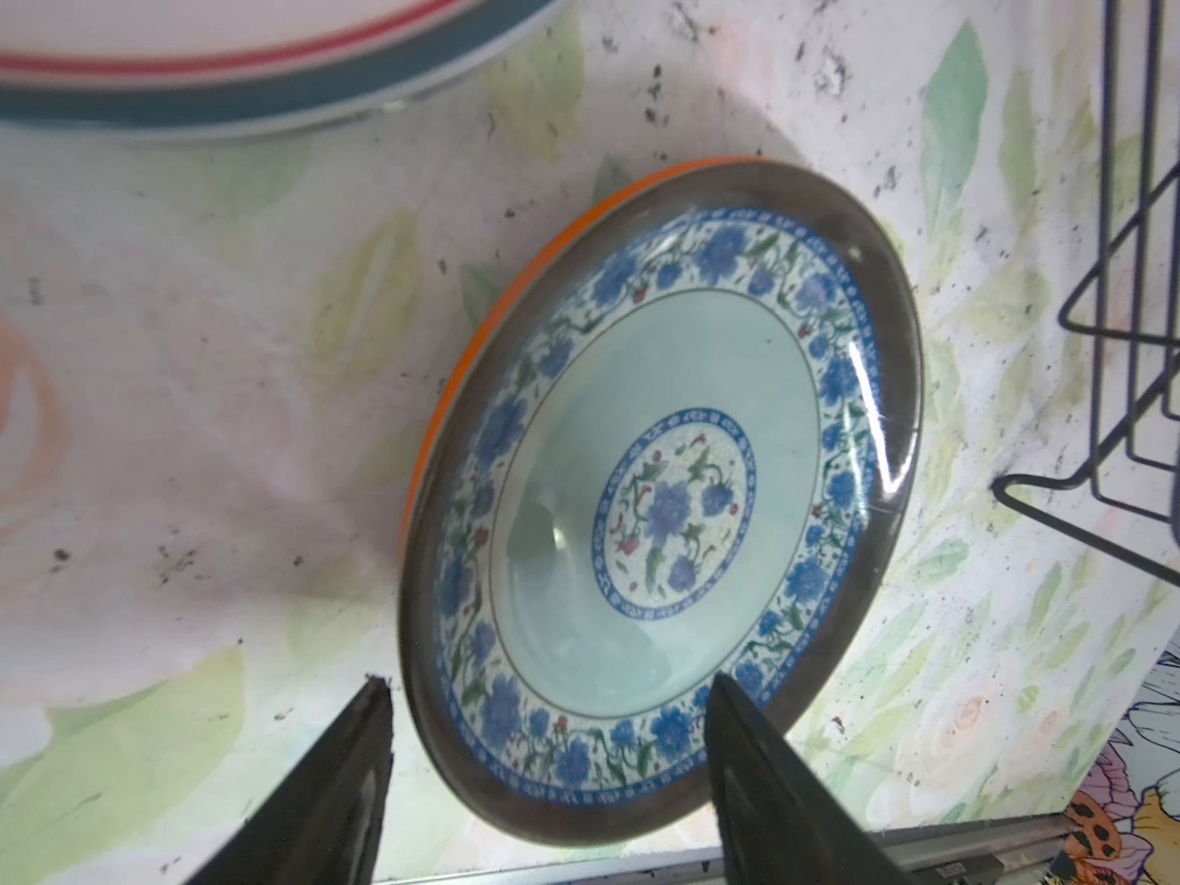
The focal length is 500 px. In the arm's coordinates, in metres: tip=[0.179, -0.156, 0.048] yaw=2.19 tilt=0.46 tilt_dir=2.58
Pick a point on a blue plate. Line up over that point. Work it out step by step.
Blue plate: at (660, 491)
Spot straight below the gripper: (512, 648)
Gap right in the picture ≈ 0.041 m
Gap up in the picture ≈ 0.026 m
Picture right, in the arm's axes = (cos(yaw), sin(yaw)) = (cos(2.19), sin(2.19)) = (-0.580, 0.814)
Picture up, in the arm's axes = (-sin(yaw), cos(yaw)) = (-0.814, -0.580)
Move = gap right × picture right + gap up × picture up = 0.041 × (-0.580, 0.814) + 0.026 × (-0.814, -0.580) = (-0.045, 0.018) m
Goal = tip + move = (0.179, -0.156) + (-0.045, 0.018) = (0.134, -0.138) m
Length of the move = √((-0.045)² + 0.018²) = 0.048 m
Lined up before the move (within 0.02 m)? 0.048 ≥ 0.02, so no
